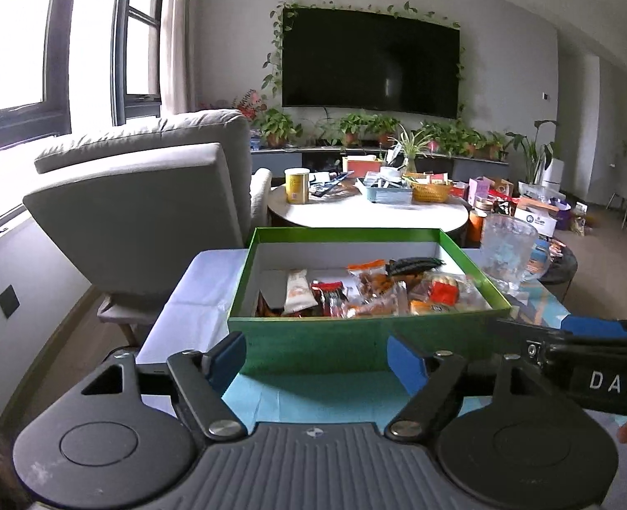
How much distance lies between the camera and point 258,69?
7.381ft

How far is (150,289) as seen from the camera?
0.86 metres

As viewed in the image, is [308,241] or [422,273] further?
[308,241]

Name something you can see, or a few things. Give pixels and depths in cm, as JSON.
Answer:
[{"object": "grey armchair", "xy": [149, 207], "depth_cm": 60.1}, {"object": "green box", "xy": [315, 344], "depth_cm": 26.3}, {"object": "round white table", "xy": [373, 209], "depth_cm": 102.9}]

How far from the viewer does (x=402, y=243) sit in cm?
44.3

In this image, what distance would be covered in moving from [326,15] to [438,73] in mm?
1110

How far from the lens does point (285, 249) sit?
0.45 meters

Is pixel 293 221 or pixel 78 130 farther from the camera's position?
pixel 78 130

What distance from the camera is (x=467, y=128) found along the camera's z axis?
8.264 feet

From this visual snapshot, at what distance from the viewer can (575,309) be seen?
1225mm

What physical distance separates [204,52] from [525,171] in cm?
334.9

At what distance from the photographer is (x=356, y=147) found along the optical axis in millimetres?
2465

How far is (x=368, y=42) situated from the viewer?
2160mm

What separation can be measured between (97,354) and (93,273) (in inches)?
14.71

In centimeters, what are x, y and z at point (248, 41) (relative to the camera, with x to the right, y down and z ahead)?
(-54.3, -180.0, 212.4)

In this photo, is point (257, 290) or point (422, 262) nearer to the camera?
point (422, 262)

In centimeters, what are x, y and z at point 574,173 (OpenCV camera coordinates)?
(349.6, -113.8, 295.8)

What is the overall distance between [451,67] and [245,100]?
1870 millimetres
